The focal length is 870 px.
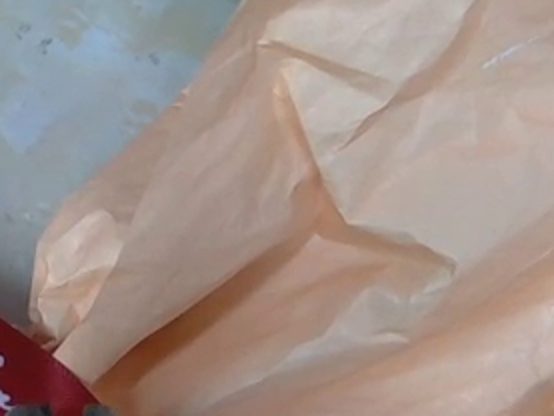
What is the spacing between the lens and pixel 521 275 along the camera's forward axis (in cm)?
16.1

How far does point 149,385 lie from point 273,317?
0.03 m

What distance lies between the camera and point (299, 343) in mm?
154

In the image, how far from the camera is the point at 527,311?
0.17 metres

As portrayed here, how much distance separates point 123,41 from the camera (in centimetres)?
22.3

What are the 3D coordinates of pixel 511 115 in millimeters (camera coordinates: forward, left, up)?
(150, -36, 14)

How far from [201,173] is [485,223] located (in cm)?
4.7

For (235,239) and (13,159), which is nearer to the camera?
(235,239)

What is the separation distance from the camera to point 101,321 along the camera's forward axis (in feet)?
0.50

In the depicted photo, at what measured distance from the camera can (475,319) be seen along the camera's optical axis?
0.17 metres

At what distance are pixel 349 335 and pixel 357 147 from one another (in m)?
0.03

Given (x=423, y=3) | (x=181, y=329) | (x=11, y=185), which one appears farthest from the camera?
(x=11, y=185)

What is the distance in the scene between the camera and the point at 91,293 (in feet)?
0.53

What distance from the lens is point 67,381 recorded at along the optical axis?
0.505 feet

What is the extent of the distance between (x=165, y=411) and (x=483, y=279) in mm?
61

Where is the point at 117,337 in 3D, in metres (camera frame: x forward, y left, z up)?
(0.154, 0.029, -0.023)

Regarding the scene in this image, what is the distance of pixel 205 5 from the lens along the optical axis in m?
0.23

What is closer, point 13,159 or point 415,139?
point 415,139

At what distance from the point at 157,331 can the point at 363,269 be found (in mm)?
38

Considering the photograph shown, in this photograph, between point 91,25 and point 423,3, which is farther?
point 91,25

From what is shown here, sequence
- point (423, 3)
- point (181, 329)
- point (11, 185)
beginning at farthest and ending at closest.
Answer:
1. point (11, 185)
2. point (181, 329)
3. point (423, 3)

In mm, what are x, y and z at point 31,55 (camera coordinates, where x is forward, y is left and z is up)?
(221, 63, 40)
